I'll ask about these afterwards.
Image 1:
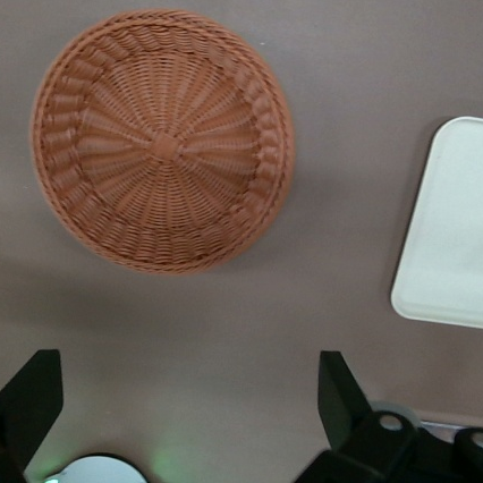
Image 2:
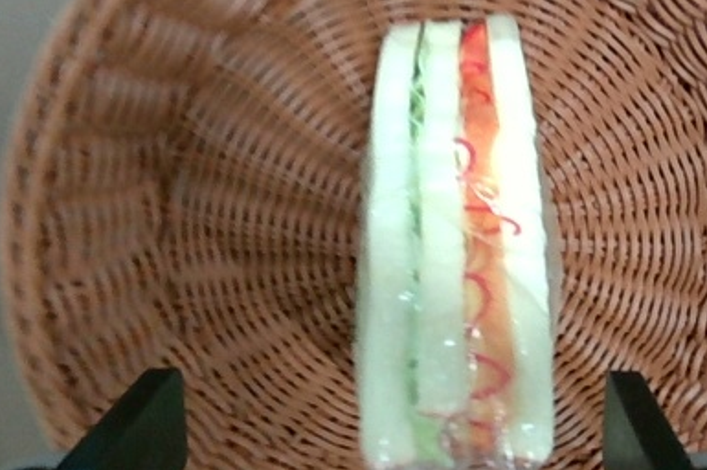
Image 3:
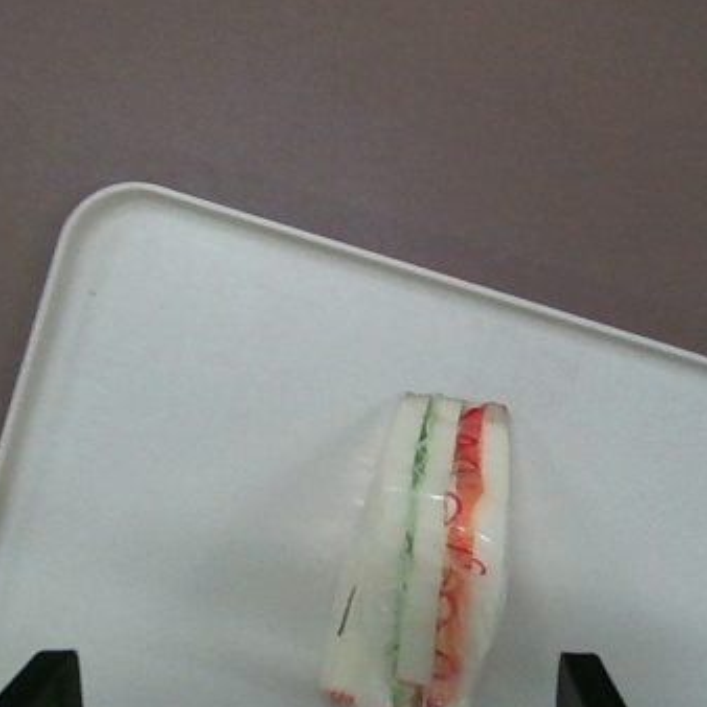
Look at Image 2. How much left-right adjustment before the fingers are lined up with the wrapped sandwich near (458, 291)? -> 0.5 inches to the right.
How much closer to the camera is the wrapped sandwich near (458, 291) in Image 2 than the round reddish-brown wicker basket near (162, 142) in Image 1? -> 13.5 inches.
